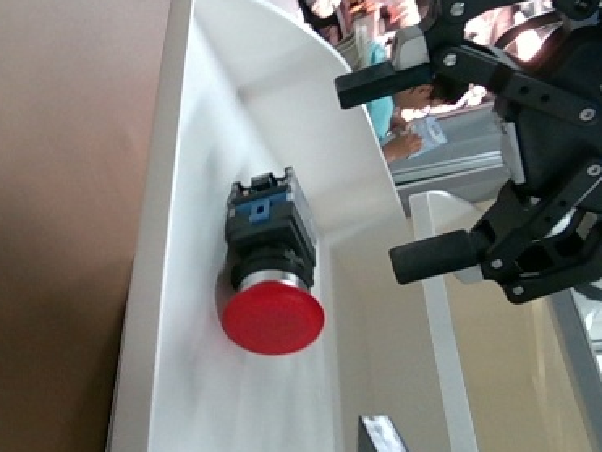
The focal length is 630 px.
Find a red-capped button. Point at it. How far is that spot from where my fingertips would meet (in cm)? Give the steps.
Where the fingertips would meet: pixel (176, 432), depth ≈ 16.4 cm
Red-capped button: pixel (272, 318), depth ≈ 23.3 cm
Ahead = object depth - fingertip depth = 23.3 - 16.4 = 6.9 cm
Right of the fingertips ≈ 3.2 cm
Down from the fingertips ≈ -1.7 cm
Straight-line distance = √(ahead² + right² + down²) = √(6.9² + 3.2² + (-1.7)²) = 7.8 cm
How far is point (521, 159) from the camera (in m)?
0.29
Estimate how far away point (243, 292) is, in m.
0.23
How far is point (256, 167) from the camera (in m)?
0.34
